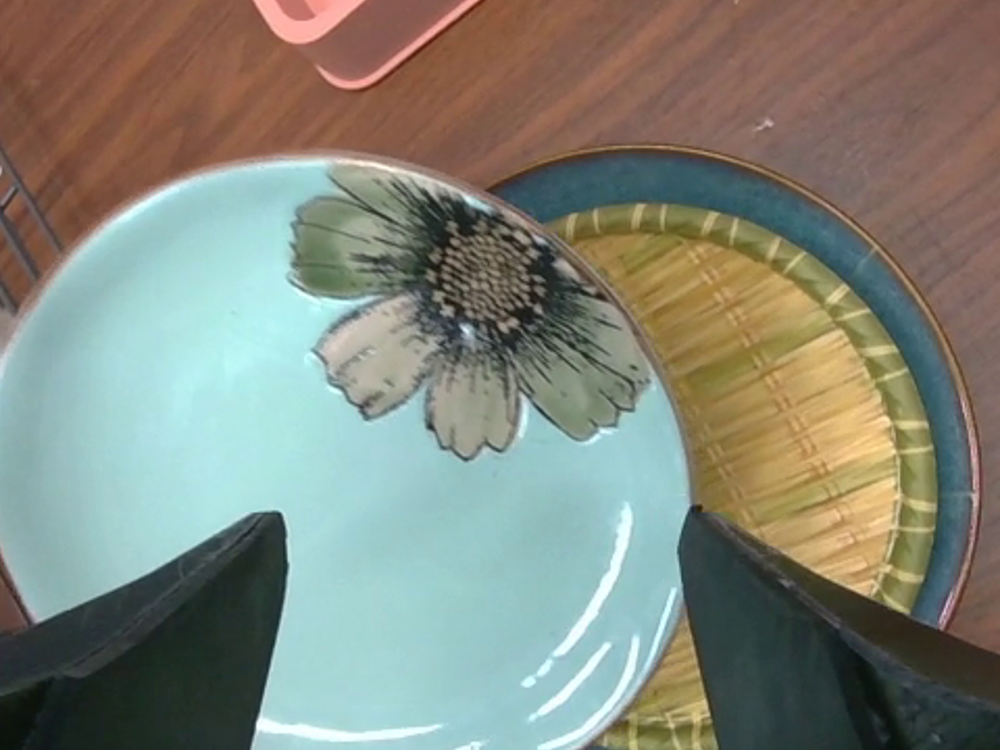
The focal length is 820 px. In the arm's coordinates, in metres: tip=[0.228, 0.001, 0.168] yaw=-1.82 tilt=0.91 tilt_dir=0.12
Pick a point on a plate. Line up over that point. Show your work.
Plate: at (342, 344)
Going straight down, the gripper lands at: (595, 484)
Gap right in the picture ≈ -0.065 m
Gap up in the picture ≈ 0.036 m
Picture right, in the arm's axes = (cos(yaw), sin(yaw)) = (cos(-1.82), sin(-1.82)) = (-0.247, -0.969)
Picture up, in the arm's axes = (-sin(yaw), cos(yaw)) = (0.969, -0.247)
Move = gap right * picture right + gap up * picture up = -0.065 * (-0.247, -0.969) + 0.036 * (0.969, -0.247) = (0.051, 0.054) m
New position = tip + move = (0.228, 0.001) + (0.051, 0.054) = (0.279, 0.055) m
Distance to move = sqrt(0.051^2 + 0.054^2) = 0.074 m
Already lined up (within 0.02 m)? 0.074 >= 0.02, so no
